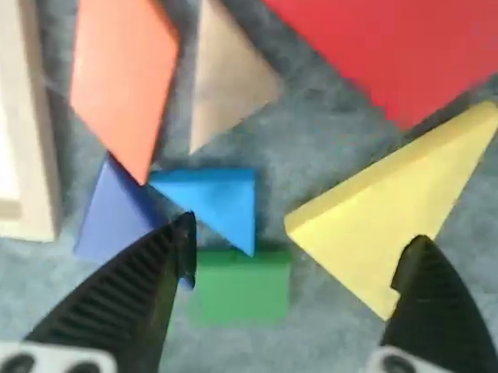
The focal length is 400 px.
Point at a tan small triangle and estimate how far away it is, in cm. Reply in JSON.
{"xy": [236, 82], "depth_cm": 10.5}
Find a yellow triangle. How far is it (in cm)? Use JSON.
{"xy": [355, 228], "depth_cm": 12.8}
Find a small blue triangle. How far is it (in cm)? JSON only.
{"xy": [219, 195], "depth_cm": 12.8}
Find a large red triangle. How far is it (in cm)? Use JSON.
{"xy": [405, 20], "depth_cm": 9.4}
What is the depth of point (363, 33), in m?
0.096
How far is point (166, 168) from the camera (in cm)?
13.3
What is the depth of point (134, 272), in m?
0.098
